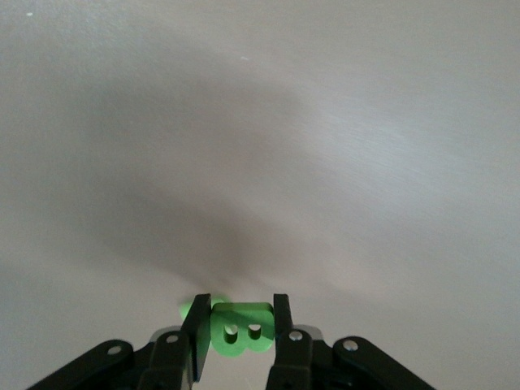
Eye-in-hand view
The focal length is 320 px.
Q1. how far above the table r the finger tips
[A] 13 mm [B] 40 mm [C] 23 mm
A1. B

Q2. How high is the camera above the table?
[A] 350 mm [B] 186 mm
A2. B

